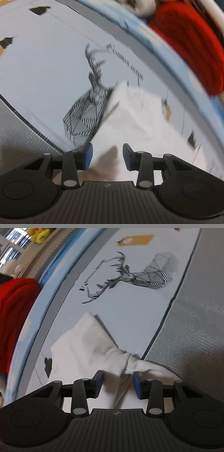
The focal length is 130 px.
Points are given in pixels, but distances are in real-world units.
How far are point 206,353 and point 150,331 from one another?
9.5 cm

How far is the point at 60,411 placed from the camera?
5.3 cm

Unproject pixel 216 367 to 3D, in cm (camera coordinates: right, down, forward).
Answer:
(13.8, 3.5, 12.7)

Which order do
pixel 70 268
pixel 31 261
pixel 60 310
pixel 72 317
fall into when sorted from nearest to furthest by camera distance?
pixel 72 317 < pixel 60 310 < pixel 70 268 < pixel 31 261

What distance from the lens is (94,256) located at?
38.6 cm

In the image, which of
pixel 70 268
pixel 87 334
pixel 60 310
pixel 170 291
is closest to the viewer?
pixel 170 291

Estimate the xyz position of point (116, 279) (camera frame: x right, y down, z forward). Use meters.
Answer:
(0.009, -0.144, 0.281)

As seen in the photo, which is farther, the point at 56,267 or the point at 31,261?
the point at 31,261

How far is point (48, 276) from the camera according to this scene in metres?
0.603

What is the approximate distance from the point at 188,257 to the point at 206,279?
0.072 m

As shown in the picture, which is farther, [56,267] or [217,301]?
[56,267]

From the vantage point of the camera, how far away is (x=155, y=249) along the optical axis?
0.243 metres

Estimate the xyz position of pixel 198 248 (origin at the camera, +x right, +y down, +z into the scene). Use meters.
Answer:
(0.186, -0.203, 0.179)

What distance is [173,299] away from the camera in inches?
7.46

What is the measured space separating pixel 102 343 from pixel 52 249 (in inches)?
44.75

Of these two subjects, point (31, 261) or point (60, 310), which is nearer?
point (60, 310)

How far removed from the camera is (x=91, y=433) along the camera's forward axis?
0.138 ft

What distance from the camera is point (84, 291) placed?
1.113 ft

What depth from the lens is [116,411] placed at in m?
0.057

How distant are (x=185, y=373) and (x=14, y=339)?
75.1 cm

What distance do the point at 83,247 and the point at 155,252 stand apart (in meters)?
0.358

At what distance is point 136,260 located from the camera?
0.874 ft

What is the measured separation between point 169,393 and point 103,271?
0.340m
